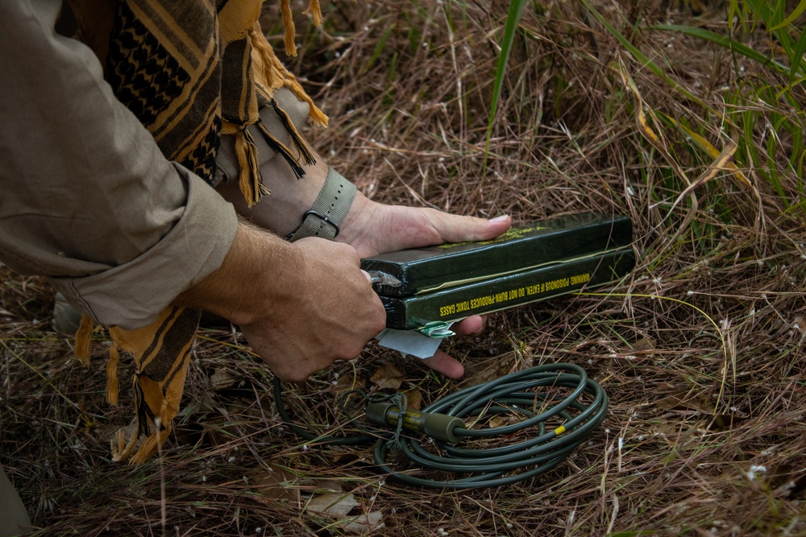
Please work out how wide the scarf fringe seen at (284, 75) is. Approximately 2.3 centimeters
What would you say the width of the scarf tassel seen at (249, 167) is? Approximately 1.7 centimeters
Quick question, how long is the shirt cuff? Approximately 12.5 centimeters
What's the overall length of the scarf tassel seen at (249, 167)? Approximately 6.7 centimeters
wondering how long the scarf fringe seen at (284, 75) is Approximately 11.1 centimeters
